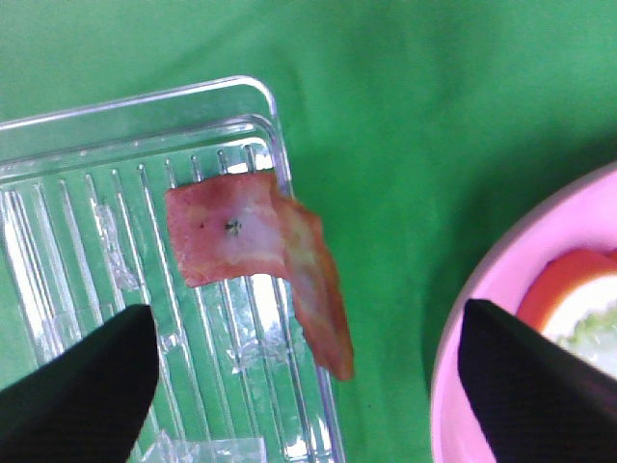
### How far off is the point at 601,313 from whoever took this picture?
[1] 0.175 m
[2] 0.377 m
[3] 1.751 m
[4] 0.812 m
[1]

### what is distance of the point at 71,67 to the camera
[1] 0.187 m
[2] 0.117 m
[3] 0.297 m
[1]

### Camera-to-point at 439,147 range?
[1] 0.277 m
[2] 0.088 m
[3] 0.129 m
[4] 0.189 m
[4]

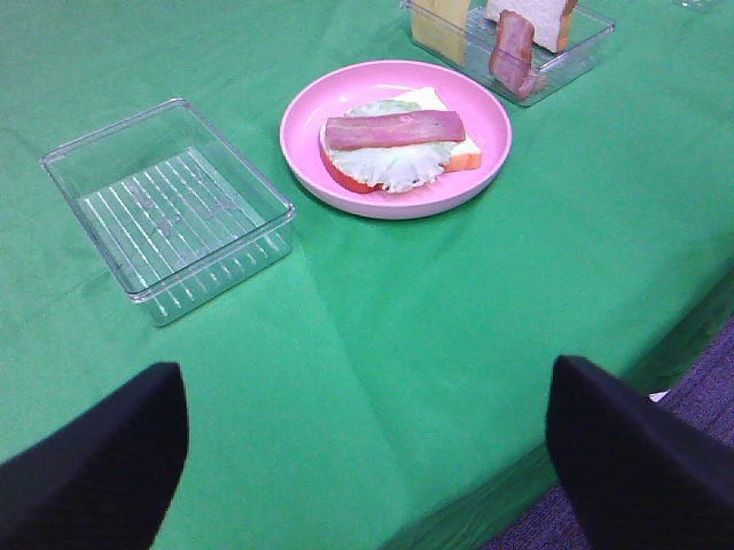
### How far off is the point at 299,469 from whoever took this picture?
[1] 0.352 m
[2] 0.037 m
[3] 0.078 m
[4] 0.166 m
[1]

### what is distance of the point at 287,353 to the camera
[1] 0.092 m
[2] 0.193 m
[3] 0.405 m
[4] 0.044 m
[3]

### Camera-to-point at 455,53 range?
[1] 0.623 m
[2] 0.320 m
[1]

